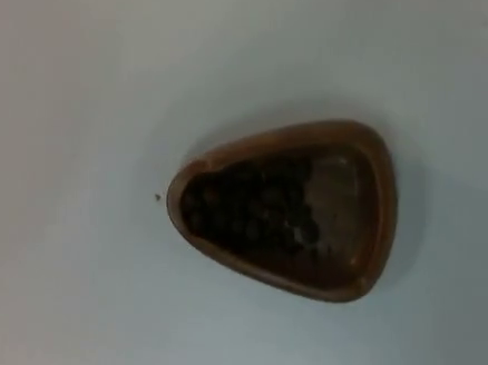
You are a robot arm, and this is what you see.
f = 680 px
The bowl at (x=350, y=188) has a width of 67 millimeters.
